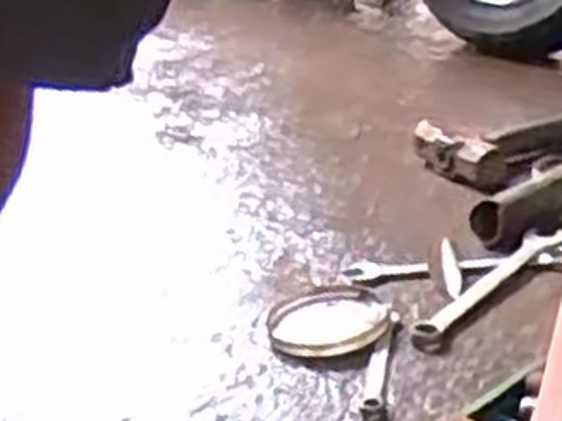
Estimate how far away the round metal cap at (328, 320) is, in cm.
103.0
